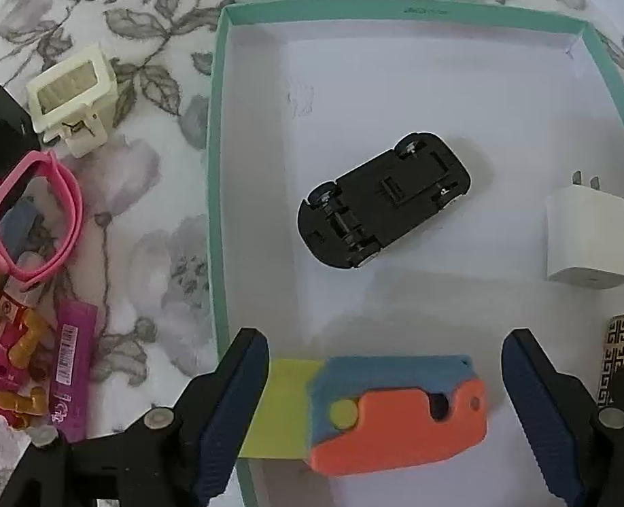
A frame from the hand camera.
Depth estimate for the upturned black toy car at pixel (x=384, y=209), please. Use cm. ~16.4 cm.
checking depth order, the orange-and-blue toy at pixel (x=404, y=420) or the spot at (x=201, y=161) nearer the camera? The orange-and-blue toy at pixel (x=404, y=420).
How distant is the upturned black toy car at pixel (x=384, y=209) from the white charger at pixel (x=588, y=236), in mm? ~95 mm.
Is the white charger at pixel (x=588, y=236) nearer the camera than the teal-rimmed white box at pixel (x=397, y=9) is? Yes.
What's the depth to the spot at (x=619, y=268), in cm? ~15.4 cm.
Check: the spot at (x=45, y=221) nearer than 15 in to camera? Yes.
